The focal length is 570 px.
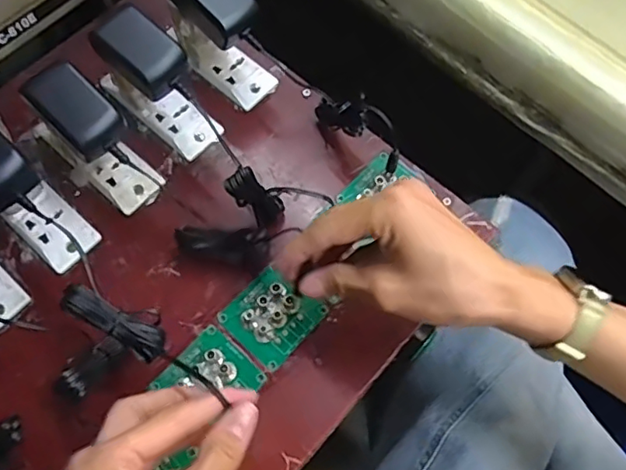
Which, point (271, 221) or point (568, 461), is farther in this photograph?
point (568, 461)

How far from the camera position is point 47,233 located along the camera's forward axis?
1.526 feet

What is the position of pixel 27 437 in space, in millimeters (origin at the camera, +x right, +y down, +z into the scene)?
(-205, 146, 415)

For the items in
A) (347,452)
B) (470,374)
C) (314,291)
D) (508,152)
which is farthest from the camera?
(347,452)

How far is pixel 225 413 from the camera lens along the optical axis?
330mm

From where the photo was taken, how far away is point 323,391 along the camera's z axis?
430 millimetres

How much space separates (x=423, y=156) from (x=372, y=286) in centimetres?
34.1

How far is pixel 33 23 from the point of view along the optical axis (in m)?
0.533

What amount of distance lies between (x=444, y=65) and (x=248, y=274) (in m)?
0.273

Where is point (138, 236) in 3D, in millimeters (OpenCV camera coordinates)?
(-144, 2, 474)

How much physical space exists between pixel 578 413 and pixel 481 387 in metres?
0.122

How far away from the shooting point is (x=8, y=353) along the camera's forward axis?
1.437 feet

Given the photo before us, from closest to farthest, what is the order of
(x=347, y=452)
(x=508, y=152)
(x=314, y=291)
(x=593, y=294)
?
1. (x=593, y=294)
2. (x=314, y=291)
3. (x=508, y=152)
4. (x=347, y=452)

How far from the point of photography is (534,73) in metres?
0.483

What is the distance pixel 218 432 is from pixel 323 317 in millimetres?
149

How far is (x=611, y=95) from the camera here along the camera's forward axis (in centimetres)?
44.9

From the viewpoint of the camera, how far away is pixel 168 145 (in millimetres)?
506

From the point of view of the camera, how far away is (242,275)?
461 mm

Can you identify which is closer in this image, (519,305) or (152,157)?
(519,305)

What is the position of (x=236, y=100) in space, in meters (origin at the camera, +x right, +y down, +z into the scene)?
(-0.071, -0.123, 0.524)

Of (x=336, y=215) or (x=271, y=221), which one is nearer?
(x=336, y=215)

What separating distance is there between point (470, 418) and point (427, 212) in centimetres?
23.7

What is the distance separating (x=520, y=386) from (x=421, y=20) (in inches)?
13.76
